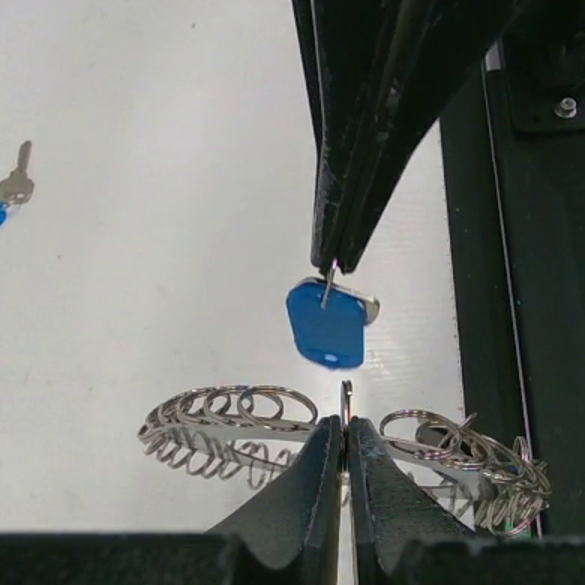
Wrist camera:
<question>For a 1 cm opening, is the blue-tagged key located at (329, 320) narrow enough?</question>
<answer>No.</answer>
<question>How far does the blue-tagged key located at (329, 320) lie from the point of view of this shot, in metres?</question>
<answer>About 0.168 m.</answer>
